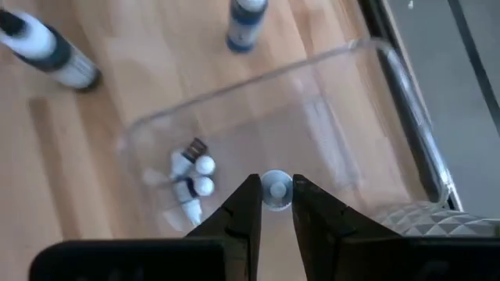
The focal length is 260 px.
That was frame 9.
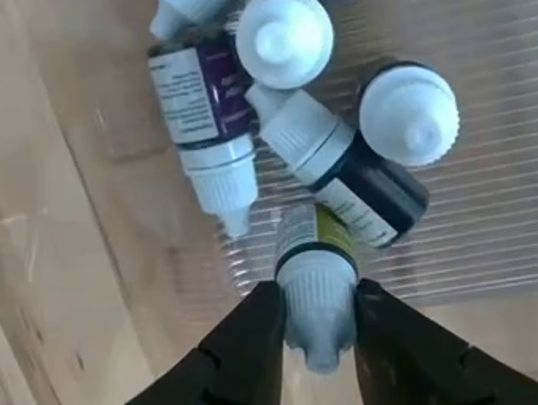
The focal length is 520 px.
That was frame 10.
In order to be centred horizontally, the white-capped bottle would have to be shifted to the left.
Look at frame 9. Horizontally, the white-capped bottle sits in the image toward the left.
